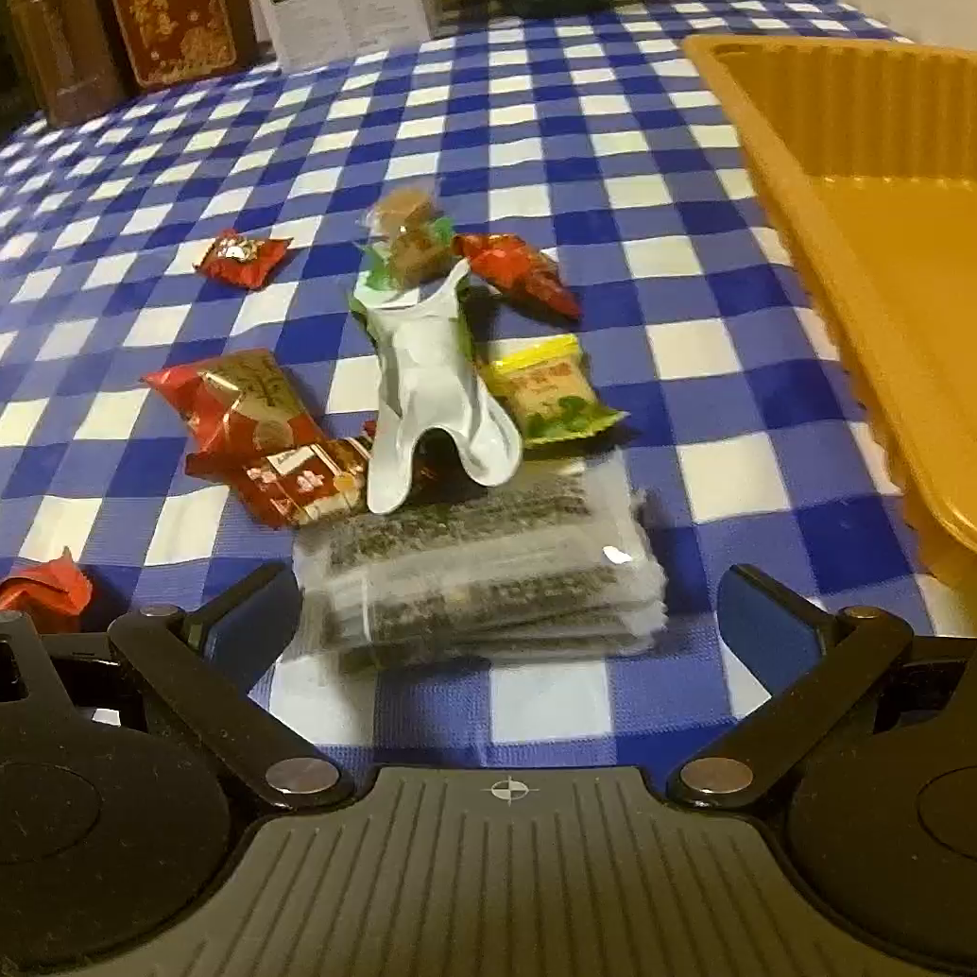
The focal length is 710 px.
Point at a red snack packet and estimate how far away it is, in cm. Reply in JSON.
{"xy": [507, 262], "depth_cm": 24.4}
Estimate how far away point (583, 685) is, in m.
0.155
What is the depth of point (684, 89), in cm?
40.6
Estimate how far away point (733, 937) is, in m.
0.038
